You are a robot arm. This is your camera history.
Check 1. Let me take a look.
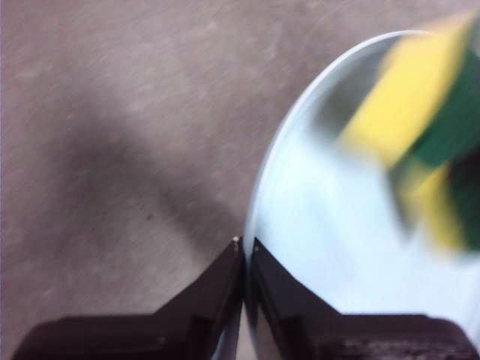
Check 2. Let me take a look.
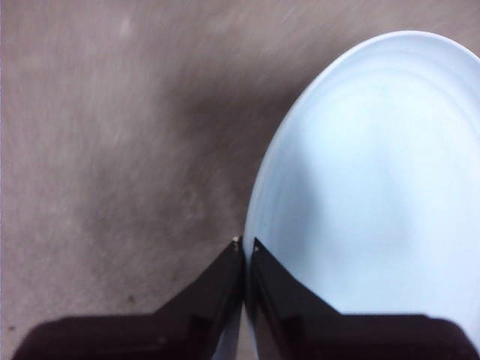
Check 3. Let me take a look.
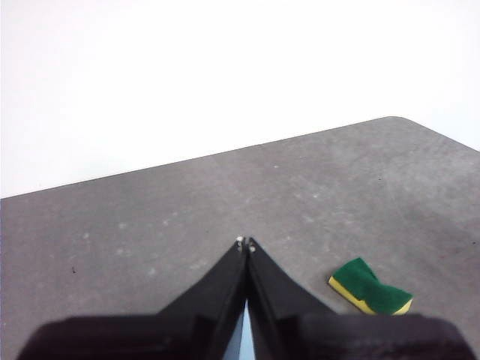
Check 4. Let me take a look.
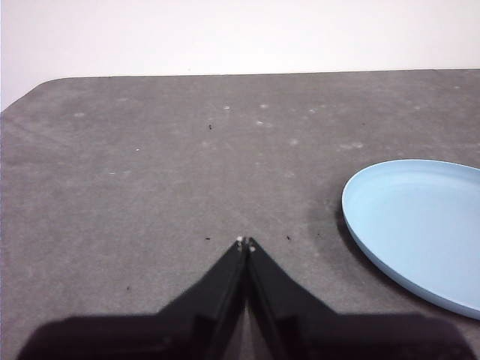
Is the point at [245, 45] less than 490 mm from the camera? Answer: no
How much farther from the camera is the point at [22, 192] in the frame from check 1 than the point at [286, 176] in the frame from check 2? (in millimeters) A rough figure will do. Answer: 116
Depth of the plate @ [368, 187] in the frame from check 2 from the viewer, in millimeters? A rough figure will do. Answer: 177
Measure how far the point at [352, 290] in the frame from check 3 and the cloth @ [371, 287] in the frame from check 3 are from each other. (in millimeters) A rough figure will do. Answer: 28
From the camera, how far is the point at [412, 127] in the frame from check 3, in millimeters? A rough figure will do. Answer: 1092
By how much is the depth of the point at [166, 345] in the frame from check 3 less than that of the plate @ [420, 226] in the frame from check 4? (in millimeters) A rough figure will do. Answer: 264
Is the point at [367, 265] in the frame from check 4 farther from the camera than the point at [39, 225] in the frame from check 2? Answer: yes
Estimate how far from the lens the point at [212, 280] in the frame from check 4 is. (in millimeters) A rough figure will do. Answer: 95
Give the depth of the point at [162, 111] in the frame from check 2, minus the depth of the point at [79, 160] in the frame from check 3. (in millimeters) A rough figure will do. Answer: -509
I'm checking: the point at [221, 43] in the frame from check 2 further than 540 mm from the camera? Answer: no
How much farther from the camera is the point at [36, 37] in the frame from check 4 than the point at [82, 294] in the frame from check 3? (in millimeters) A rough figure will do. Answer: 152
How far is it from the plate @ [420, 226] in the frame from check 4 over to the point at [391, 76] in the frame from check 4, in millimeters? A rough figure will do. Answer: 509
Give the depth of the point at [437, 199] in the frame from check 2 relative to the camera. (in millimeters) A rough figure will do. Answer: 197
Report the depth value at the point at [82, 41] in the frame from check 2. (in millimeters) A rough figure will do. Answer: 268
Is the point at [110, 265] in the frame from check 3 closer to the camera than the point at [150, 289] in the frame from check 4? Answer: no
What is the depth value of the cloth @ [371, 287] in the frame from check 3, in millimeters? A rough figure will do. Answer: 506
